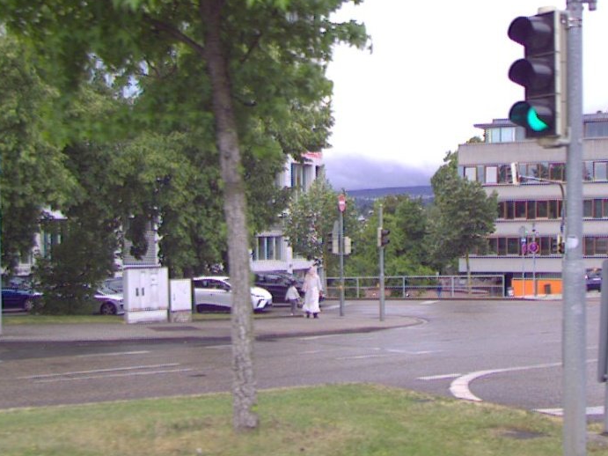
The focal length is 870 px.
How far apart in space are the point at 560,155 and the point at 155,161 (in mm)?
19111

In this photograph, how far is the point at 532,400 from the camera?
32.7 ft

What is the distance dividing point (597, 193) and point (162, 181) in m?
59.8

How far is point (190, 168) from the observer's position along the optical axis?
2498 centimetres

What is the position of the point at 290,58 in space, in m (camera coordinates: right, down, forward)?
(-0.11, -1.38, 7.45)

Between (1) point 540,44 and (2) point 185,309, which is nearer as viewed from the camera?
(1) point 540,44

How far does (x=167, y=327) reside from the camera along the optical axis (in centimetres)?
2085

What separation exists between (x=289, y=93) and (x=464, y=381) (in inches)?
245

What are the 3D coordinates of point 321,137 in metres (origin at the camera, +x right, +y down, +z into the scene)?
(0.52, -2.47, 25.01)

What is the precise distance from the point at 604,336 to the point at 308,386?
433 centimetres

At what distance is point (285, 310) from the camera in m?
27.1

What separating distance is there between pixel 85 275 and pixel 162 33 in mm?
23979

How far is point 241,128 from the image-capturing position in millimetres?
7027

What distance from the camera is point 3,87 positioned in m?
19.9

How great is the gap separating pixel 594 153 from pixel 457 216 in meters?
39.0

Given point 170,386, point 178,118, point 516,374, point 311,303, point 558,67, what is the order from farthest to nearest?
point 311,303, point 516,374, point 170,386, point 178,118, point 558,67

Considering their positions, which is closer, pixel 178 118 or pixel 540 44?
pixel 540 44

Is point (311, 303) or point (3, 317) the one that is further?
point (311, 303)

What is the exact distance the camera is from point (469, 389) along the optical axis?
10.9 meters

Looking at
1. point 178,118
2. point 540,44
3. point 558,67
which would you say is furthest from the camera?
point 178,118

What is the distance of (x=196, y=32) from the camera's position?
671cm

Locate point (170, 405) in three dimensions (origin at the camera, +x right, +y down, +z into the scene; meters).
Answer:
(-1.32, 1.69, 8.58)

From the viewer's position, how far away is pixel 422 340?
18.4 metres
